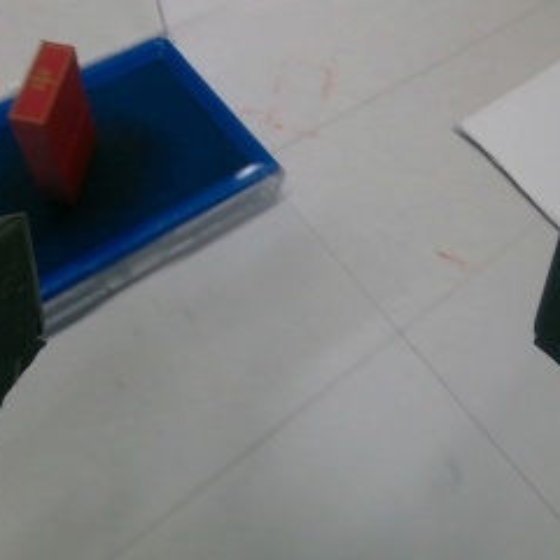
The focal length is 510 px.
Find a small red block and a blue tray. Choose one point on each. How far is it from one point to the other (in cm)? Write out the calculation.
Small red block: pixel (50, 117), depth ≈ 14.8 cm
Blue tray: pixel (180, 157), depth ≈ 19.5 cm
Gap in the image plane ≈ 3.2 cm
Depth gap = 19.5 − 14.8 = 4.7 cm
Straight-line distance = √(gap in the image plane² + depth gap²) = √(3.2² + 4.7²) = 5.7 cm
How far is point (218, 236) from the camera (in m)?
0.20
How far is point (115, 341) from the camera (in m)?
0.18
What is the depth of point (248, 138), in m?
0.20
